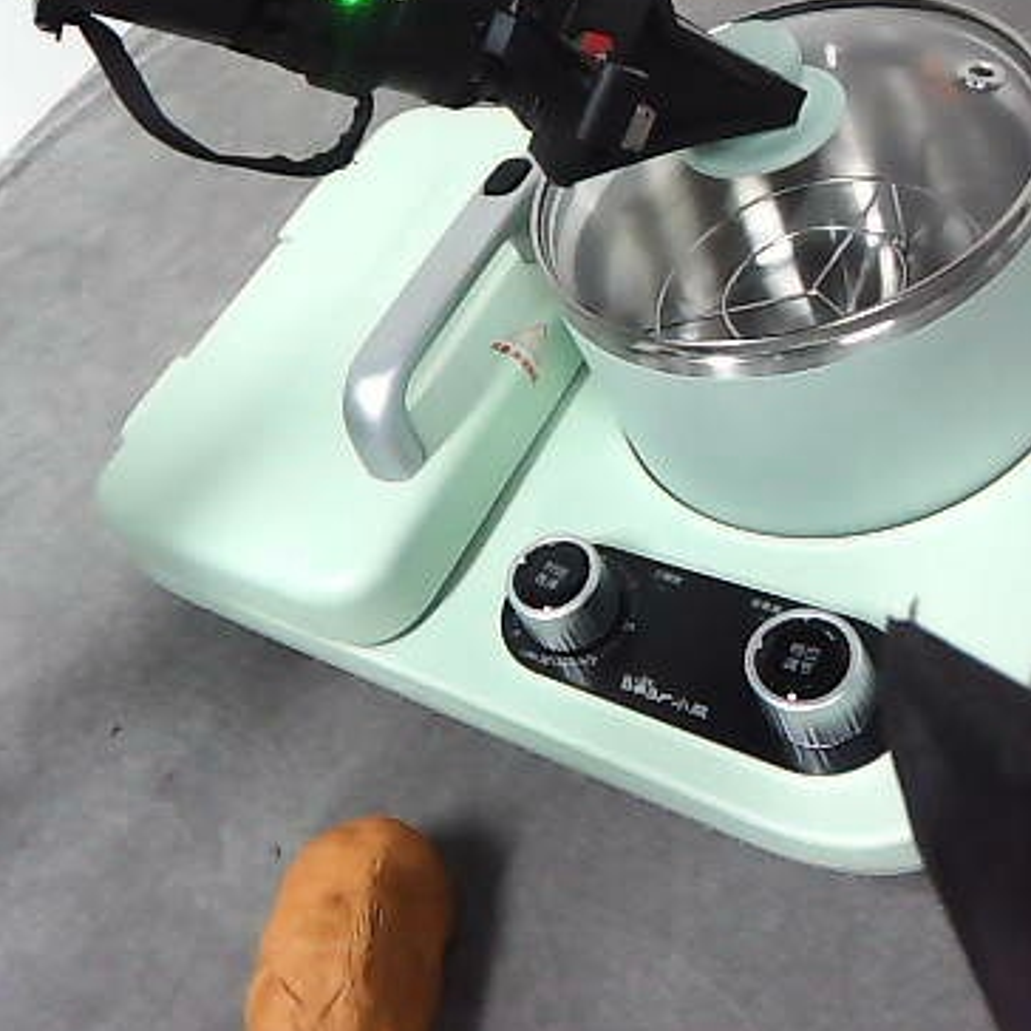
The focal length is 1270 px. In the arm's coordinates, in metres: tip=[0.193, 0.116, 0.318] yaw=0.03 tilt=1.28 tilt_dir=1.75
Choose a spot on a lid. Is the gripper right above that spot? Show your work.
Lid: pixel (938, 69)
Spot straight below the gripper: below the picture
Offset right in the picture ≈ 0.107 m
Offset up in the picture ≈ 0.284 m
Picture right, in the arm's axes = (cos(yaw), sin(yaw)) = (cos(0.03), sin(0.03)) = (1.000, 0.030)
Picture up, in the arm's axes = (-sin(yaw), cos(yaw)) = (-0.030, 1.000)
Move = offset right × picture right + offset up × picture up = 0.107 × (1.000, 0.030) + 0.284 × (-0.030, 1.000) = (0.098, 0.287) m
Target = tip + move = (0.193, 0.116) + (0.098, 0.287) = (0.291, 0.403) m
Length of the move = √(0.098² + 0.287²) = 0.303 m
Lined up (within 0.02 m)? 0.303 ≥ 0.02, so no
